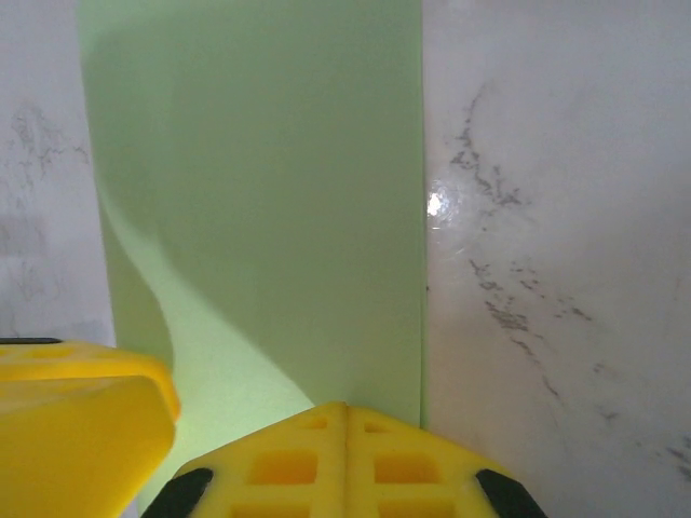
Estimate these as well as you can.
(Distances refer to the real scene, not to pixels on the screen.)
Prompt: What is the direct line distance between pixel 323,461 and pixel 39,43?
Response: Approx. 241 mm

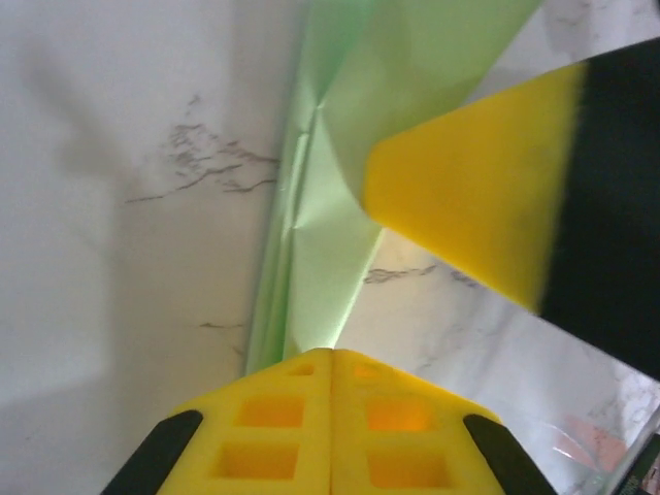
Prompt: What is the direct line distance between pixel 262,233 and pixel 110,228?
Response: Approx. 30 mm

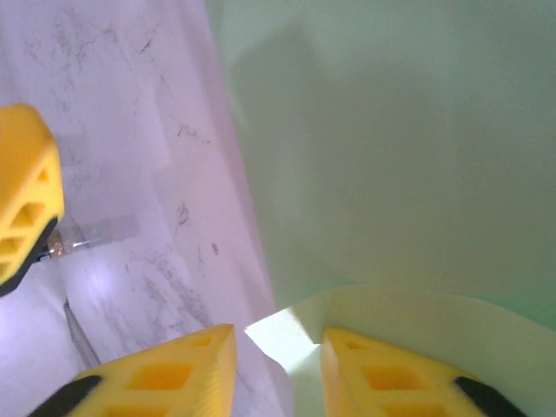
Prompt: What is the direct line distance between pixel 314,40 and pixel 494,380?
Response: Approx. 77 mm

